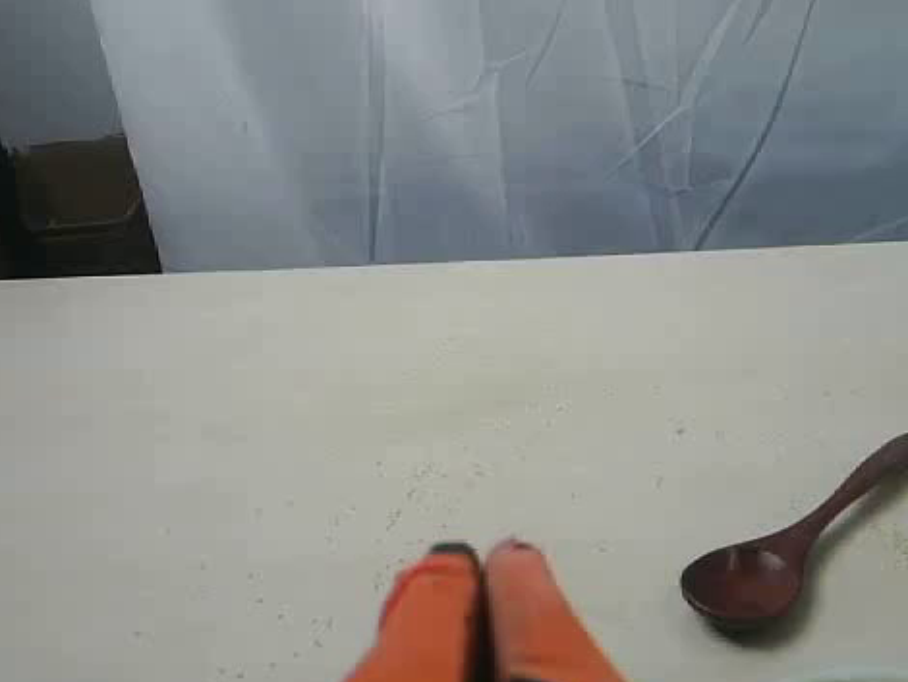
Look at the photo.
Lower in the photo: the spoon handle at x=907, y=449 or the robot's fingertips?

the robot's fingertips

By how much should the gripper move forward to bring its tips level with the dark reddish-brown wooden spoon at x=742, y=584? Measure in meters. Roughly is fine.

0.22 m

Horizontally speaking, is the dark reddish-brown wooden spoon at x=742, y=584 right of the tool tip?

yes

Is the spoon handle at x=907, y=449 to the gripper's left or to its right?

right

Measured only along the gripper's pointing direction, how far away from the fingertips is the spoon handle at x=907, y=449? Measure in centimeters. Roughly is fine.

30 cm

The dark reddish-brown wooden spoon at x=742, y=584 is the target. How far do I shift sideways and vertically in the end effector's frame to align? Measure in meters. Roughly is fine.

0.10 m right and 0.14 m down

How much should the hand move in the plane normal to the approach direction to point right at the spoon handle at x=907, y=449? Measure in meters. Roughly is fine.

0.20 m right and 0.13 m down

